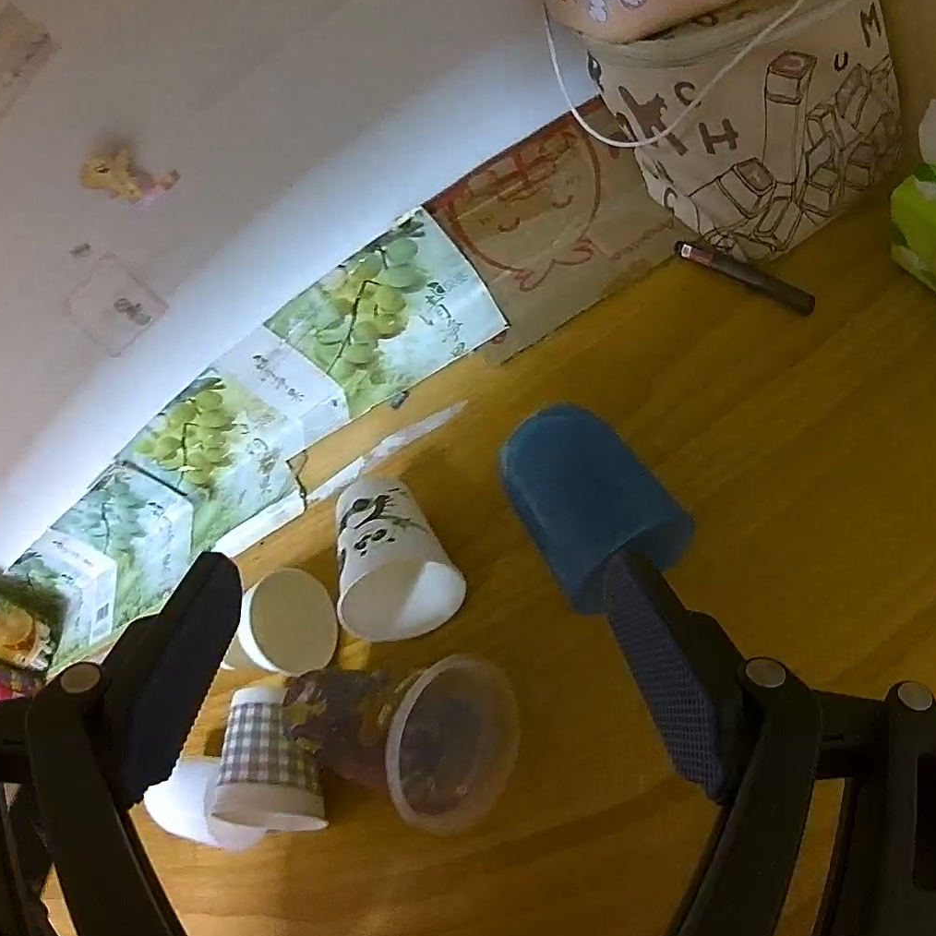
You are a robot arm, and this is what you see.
Q1. To widen the gap between the blue cup near column 582, row 497 and the white panda-print cup near column 403, row 589 by moving only the white panda-print cup near column 403, row 589, should it be shoved right or left in the image?
A1. Left.

Q2. If columns are counted from the image's right edge, is the white panda-print cup near column 403, row 589's column number minus the blue cup near column 582, row 497's positive or negative?
A2. Positive.

Q3. Turned upside down by a half turn, would the image show the printed fabric bag near column 798, row 130 in its left half?
A3. Yes.

